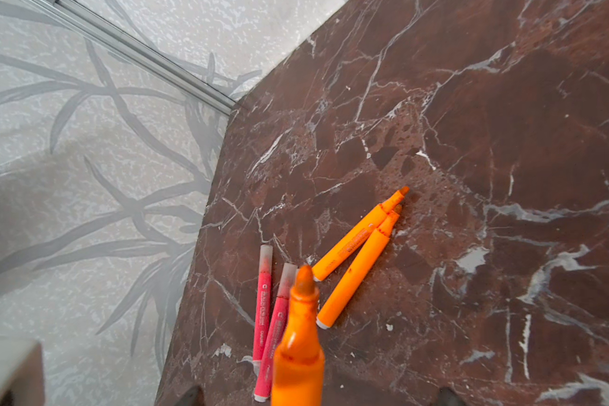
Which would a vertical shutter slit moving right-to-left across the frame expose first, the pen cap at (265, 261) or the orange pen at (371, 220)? the orange pen
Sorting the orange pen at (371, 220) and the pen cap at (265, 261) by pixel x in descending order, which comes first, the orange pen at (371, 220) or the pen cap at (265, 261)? the orange pen
